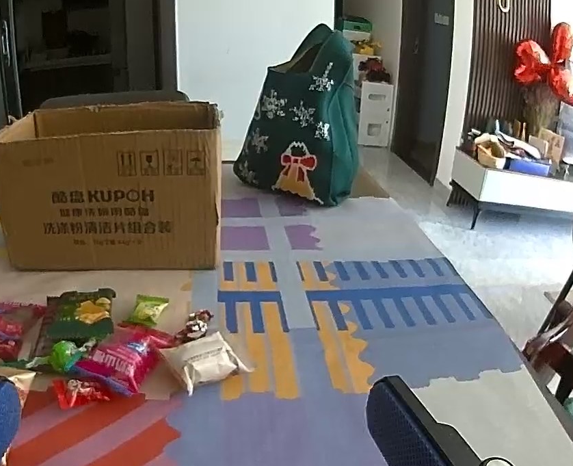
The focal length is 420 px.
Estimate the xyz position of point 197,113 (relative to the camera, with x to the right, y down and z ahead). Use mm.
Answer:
(-103, -146, 491)

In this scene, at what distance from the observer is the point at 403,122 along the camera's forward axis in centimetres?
367.9

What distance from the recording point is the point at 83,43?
10.611 ft

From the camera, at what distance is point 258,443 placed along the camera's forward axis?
255mm

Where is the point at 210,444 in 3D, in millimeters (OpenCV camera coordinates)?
(-45, 138, 249)

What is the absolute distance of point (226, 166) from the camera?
741 mm

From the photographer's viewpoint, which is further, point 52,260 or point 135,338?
point 52,260

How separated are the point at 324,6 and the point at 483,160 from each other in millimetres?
1345

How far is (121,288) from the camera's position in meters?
0.389

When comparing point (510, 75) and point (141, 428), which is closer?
point (141, 428)

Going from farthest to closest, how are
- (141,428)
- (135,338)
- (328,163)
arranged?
1. (328,163)
2. (135,338)
3. (141,428)

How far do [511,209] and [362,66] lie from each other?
6.717ft

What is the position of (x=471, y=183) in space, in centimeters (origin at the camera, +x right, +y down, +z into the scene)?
(115.0, -30.3, 241.0)

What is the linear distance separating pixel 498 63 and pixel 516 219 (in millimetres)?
1026

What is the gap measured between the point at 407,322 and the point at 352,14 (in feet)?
15.471

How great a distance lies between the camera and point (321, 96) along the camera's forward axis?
560mm

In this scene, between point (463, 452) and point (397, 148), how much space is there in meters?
3.901

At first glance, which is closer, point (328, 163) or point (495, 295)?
point (328, 163)

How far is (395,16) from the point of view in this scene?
338.7cm

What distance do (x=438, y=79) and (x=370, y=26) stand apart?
112.2 centimetres

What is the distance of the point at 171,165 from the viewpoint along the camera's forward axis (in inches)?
14.58

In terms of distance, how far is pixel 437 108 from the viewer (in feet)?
10.730

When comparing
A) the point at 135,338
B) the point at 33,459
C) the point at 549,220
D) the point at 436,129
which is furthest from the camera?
the point at 436,129
